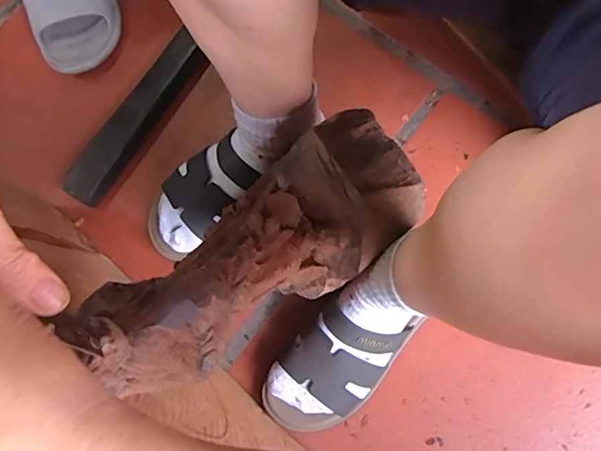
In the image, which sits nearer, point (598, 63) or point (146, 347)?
point (598, 63)

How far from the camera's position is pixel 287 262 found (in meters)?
0.352

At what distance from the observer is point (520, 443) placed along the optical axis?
0.487 m

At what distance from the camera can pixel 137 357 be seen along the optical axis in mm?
259

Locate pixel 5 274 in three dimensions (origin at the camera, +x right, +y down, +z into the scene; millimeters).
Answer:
(-119, 20, 193)

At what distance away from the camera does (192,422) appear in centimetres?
35.4

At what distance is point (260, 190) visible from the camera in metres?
0.398

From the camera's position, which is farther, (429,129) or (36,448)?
(429,129)

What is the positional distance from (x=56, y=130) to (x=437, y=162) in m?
0.463

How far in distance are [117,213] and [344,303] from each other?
293 mm

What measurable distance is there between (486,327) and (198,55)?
0.478 m

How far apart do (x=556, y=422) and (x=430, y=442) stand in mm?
137

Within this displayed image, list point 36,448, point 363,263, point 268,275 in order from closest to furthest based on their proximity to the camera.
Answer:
1. point 36,448
2. point 268,275
3. point 363,263

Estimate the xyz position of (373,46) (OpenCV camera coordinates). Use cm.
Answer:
(9.5, -23.2, 60.9)

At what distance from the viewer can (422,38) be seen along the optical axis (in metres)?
0.536

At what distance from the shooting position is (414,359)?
51.1 cm

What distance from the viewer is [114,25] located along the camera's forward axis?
0.594 metres

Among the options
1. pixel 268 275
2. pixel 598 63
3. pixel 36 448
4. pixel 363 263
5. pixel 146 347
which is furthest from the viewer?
pixel 363 263

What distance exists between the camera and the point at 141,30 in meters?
0.615

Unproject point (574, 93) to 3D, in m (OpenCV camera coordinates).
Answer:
(0.094, -0.045, 0.160)

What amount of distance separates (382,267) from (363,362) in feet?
0.388

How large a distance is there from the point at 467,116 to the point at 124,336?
48.2 centimetres

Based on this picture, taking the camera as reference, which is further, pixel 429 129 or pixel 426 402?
pixel 429 129
